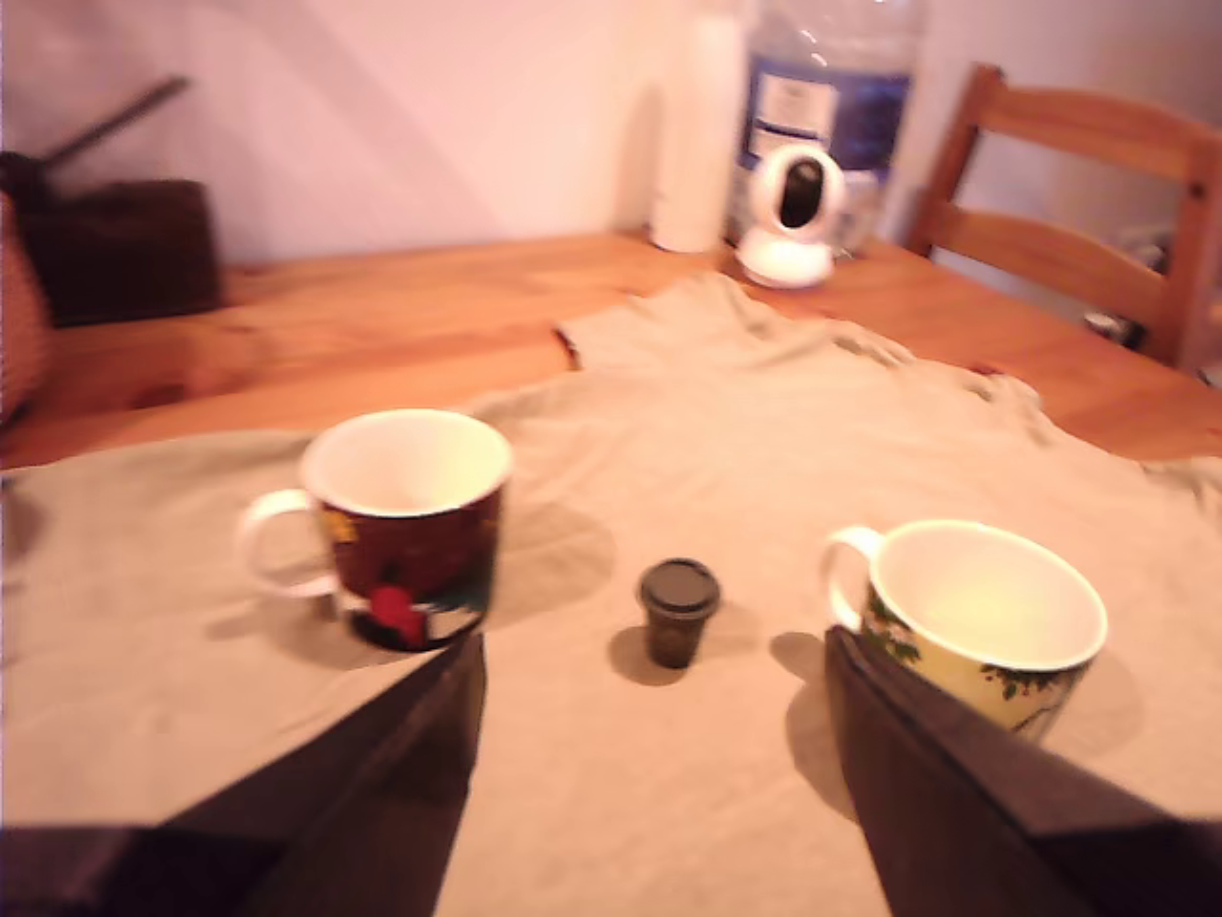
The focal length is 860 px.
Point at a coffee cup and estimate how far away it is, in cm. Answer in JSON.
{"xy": [974, 606], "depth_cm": 35.7}
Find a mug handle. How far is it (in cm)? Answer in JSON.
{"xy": [273, 505], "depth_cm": 35.6}
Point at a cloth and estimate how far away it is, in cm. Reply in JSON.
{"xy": [722, 430], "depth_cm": 54.6}
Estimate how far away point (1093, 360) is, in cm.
68.0
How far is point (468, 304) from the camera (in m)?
0.683
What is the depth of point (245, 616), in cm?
37.8
